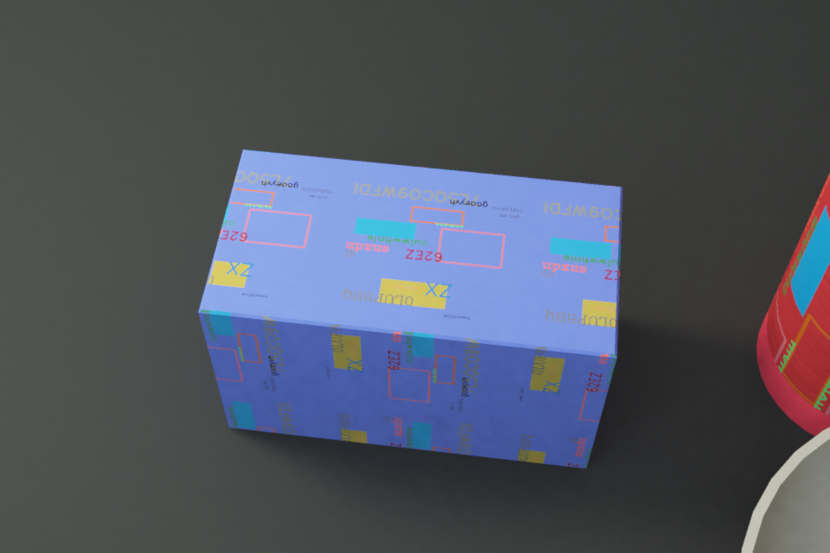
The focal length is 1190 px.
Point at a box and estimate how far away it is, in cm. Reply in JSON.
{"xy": [416, 307], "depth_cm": 34.5}
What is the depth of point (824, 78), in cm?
49.9
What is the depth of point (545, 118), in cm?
48.6
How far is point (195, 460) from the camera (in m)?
0.398
